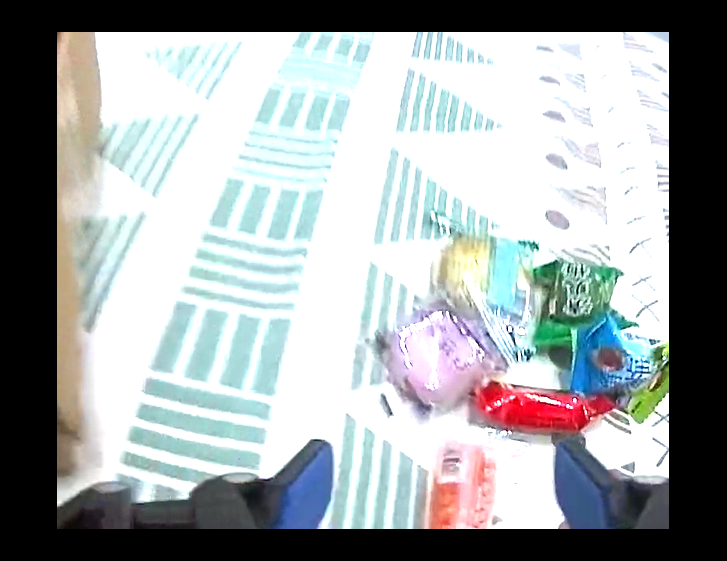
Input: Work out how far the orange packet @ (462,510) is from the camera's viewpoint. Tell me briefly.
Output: About 21.8 centimeters.
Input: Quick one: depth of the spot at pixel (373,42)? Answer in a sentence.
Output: It's 41.1 centimeters away.
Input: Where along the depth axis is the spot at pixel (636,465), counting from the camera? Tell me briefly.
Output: Depth: 26.1 centimeters.
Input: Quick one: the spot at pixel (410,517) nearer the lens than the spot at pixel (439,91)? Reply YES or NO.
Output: YES.
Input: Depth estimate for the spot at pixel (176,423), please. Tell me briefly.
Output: 22.8 centimeters.
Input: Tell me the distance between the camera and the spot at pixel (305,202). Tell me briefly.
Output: Depth: 31.1 centimeters.
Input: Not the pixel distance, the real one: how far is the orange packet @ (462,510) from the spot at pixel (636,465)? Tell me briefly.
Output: 10.4 centimeters or so.
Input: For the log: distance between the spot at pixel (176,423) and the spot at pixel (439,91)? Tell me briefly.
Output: Best guess: 27.5 centimeters.
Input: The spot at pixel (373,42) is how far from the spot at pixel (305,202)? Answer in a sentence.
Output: My estimate is 16.8 centimeters.
